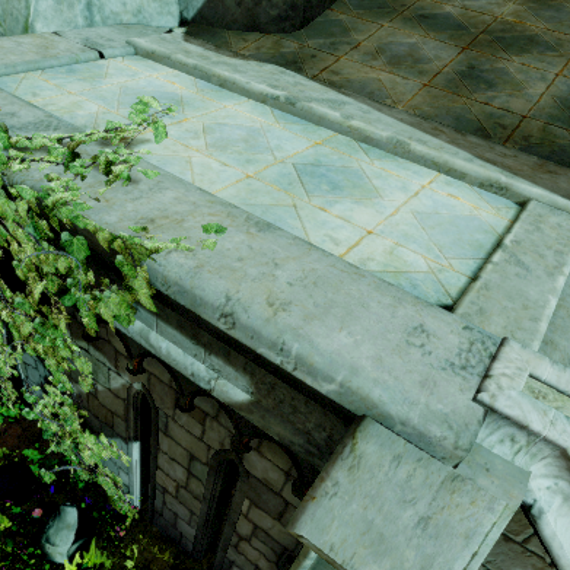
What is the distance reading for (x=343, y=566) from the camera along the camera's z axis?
1.79 m

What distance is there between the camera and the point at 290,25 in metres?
6.03

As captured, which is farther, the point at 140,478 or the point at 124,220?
the point at 140,478

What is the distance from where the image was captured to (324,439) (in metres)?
2.44

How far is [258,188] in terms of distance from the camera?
3.36 metres

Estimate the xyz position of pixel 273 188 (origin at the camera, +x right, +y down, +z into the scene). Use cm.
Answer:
(-11, -65, 340)

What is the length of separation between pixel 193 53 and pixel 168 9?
1266 millimetres

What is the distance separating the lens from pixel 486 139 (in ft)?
15.6

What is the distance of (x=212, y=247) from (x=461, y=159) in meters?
2.57

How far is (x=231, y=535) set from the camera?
399 cm

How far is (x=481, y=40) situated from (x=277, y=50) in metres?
2.34

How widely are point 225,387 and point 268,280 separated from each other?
0.72 meters

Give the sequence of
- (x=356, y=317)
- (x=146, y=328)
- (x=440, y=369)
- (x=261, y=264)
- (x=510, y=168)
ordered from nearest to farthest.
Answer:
(x=440, y=369) → (x=356, y=317) → (x=261, y=264) → (x=146, y=328) → (x=510, y=168)

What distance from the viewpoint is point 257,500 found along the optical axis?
3.48 metres

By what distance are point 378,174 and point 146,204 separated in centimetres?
198

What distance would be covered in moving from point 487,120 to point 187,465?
4.27 metres

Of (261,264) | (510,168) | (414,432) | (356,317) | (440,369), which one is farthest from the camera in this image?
(510,168)

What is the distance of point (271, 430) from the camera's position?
2.58 m

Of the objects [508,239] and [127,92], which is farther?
[127,92]

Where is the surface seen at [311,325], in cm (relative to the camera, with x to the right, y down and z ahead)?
(11, 20, 219)

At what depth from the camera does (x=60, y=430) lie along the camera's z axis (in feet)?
16.5

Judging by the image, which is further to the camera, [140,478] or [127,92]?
[140,478]

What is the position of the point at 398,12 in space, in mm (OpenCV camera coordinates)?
(1323, -3291, 6569)
